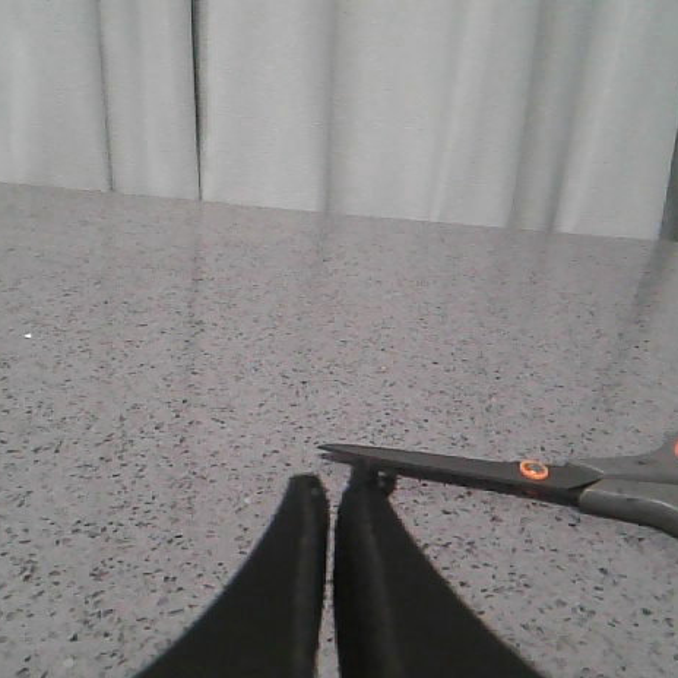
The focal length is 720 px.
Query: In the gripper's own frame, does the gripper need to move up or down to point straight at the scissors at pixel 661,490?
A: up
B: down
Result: B
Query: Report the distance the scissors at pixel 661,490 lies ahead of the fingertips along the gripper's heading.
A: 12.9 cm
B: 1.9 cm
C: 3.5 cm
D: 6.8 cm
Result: A
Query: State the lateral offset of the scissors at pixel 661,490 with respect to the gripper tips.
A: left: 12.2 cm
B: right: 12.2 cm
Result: B
